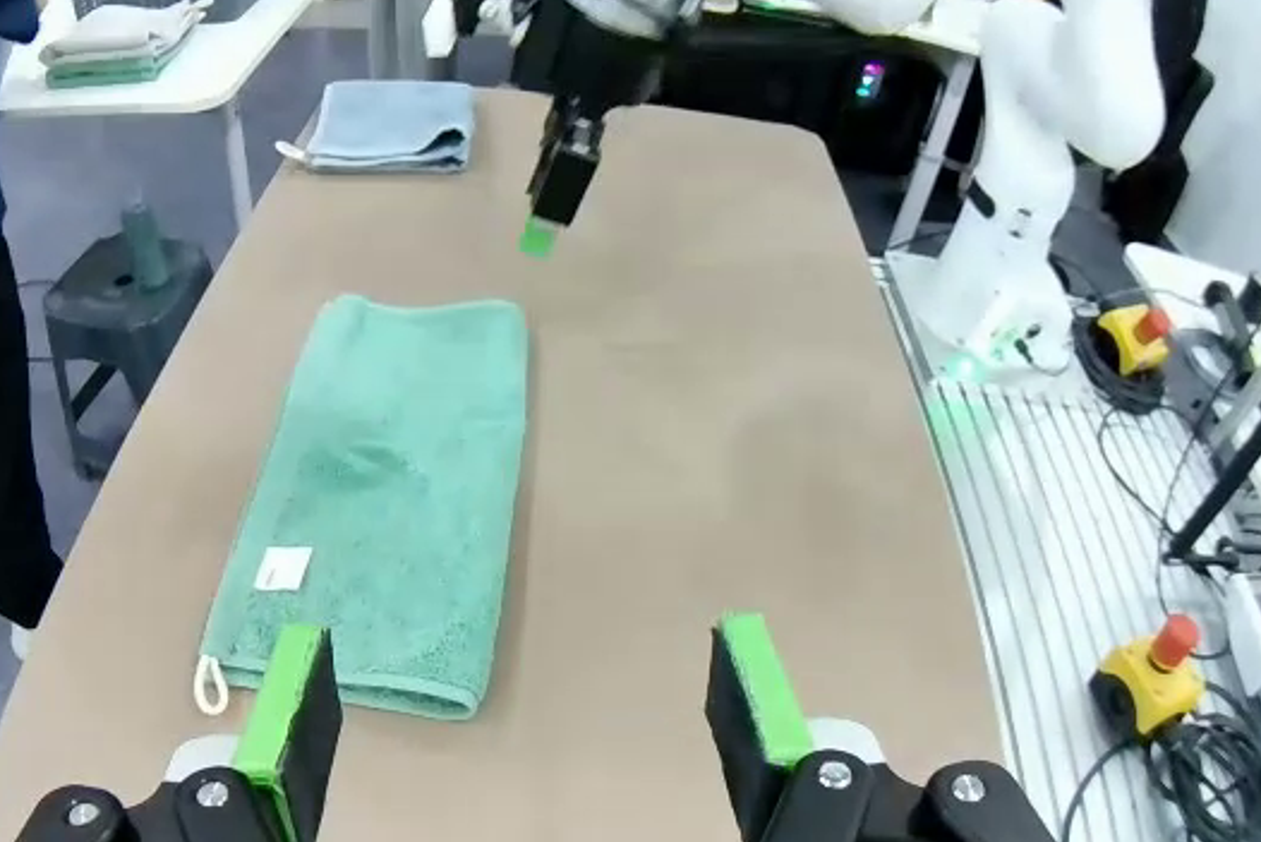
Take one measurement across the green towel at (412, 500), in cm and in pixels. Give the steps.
Physical size ≈ 17.0 cm
Edges: (258, 475), (512, 517)
Size in pixels = sqrt((512 - 258)^2 + (517 - 475)^2) = 257 px
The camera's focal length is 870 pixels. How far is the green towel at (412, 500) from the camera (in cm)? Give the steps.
Distance = focal length * physical size / size in pixels = 870 * 17.0 / 257 = 57.5 cm
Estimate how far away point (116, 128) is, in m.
2.707
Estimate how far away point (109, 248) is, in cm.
152.1
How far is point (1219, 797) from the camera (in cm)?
54.0
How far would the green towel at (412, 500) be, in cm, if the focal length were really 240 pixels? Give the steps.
Distance = focal length * physical size / size in pixels = 240 * 17.0 / 257 = 15.9 cm
